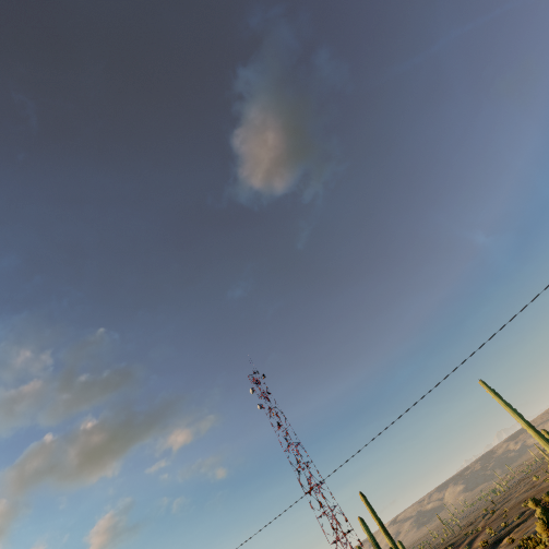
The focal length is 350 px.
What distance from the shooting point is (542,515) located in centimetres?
4726

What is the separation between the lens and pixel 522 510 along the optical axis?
79487mm

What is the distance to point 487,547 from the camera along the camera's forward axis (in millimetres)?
63794

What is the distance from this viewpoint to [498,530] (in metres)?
74.6

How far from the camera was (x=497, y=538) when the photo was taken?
65.8m
